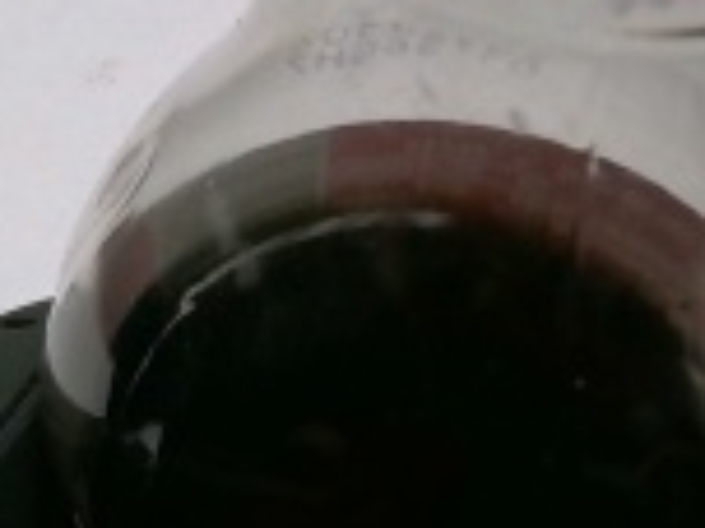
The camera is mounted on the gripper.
camera to the bottle at pixel x=466, y=493 distance pls
[A] 4.3 cm
[B] 6.7 cm
[C] 10.4 cm
B

At what distance from the camera does point x=660, y=215 appear?
[A] 6.6 cm
[B] 3.5 cm
A

Relative to the camera, is point x=378, y=30 farther off than point x=16, y=396?
[A] No
[B] Yes
A

Distance of point x=665, y=238 from the lens?
[A] 3.9 cm
[B] 6.7 cm
B

depth of point x=517, y=391
[A] 6.7 cm
[B] 3.2 cm
A

